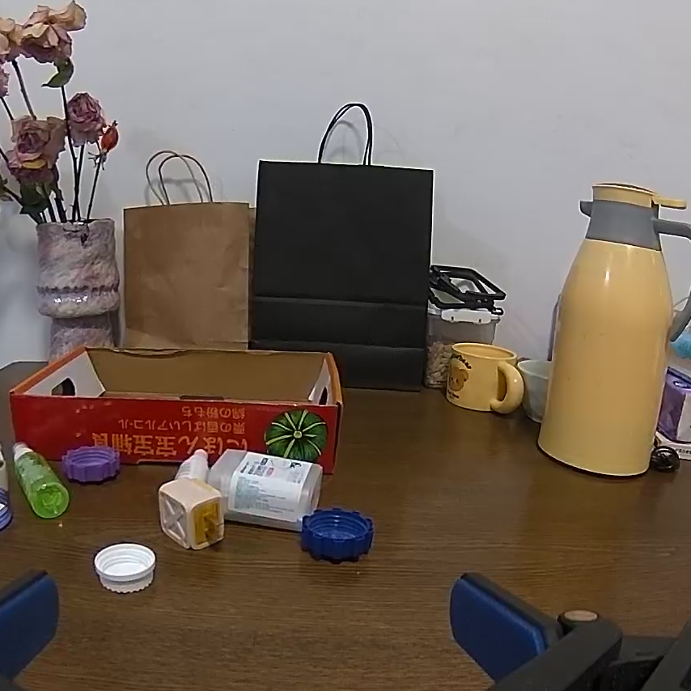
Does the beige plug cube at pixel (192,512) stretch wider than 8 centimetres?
Nope.
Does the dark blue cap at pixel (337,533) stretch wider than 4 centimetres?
Yep.
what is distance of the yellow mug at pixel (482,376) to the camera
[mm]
About 768 millimetres.
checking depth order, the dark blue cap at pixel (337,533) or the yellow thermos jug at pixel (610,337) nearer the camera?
The dark blue cap.
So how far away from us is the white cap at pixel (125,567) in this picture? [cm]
About 38.9 centimetres.
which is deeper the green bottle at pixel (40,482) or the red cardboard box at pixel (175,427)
The red cardboard box.
